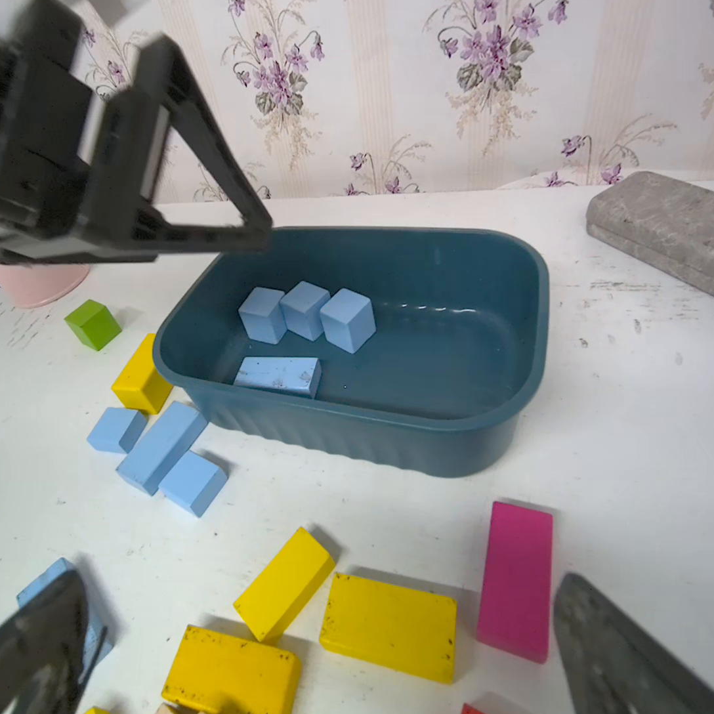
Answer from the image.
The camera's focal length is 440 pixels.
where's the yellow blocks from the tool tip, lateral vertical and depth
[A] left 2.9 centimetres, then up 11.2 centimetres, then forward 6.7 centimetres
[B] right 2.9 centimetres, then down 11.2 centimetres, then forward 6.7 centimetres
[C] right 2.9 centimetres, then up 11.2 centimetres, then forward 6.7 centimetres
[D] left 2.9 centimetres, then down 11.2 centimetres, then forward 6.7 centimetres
[B]
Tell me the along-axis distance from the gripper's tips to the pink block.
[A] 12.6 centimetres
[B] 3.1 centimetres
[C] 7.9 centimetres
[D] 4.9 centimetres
[C]
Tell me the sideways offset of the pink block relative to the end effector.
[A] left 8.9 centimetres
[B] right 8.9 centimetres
[B]
